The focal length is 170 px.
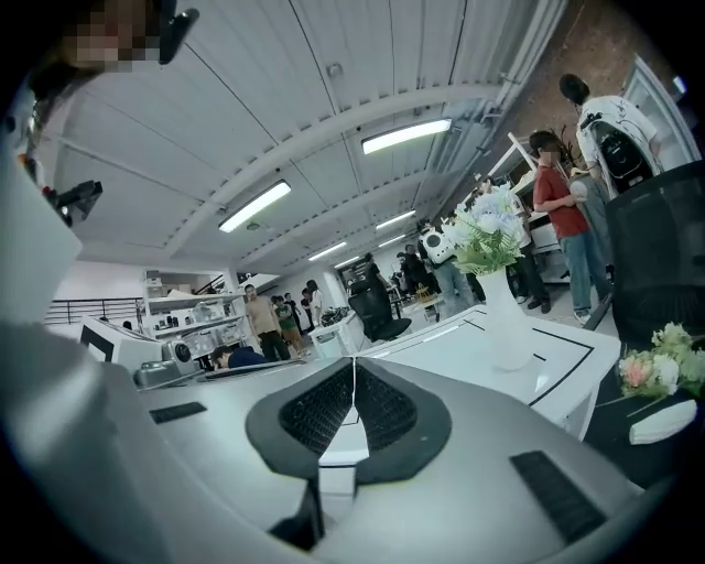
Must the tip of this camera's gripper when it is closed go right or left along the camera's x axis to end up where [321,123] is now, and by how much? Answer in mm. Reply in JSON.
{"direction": "left", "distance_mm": 361}

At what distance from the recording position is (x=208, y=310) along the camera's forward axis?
217.0 centimetres

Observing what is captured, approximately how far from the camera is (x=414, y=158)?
2663 mm

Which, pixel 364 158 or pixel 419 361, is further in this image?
pixel 364 158

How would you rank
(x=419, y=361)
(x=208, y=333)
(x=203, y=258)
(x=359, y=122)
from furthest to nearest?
(x=203, y=258)
(x=208, y=333)
(x=359, y=122)
(x=419, y=361)

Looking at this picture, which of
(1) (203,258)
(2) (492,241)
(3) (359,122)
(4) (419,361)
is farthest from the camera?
(1) (203,258)

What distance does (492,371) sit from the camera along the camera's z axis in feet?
0.878

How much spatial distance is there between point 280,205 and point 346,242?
2.232m

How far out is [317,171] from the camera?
7.376ft

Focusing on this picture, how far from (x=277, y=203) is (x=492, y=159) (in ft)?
12.703

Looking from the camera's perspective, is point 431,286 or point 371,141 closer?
point 371,141

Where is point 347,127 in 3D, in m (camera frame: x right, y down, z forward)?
(-0.077, -1.636, 1.480)

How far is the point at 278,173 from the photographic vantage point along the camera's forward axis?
1.944 metres

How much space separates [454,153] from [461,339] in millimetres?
3261

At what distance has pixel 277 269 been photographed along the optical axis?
4.577 metres

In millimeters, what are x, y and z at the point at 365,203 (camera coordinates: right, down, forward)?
(231, -1575, 3455)

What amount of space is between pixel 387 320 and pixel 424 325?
649 mm

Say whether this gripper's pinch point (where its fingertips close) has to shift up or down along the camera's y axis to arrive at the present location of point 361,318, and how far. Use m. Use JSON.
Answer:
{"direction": "down", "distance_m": 0.521}

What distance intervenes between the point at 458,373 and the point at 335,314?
1.992 m

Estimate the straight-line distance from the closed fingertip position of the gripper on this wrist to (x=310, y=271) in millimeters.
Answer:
4717

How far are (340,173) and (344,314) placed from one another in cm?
224.6

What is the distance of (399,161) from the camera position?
2652 millimetres

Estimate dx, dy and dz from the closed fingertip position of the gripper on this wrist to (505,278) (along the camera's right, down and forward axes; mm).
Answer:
(293, -48, 147)

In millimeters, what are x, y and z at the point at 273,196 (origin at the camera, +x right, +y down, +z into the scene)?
(-1015, -992, 1863)

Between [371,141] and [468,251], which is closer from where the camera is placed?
[468,251]

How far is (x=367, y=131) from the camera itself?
1.802m

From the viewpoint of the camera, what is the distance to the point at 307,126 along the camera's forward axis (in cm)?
143.8
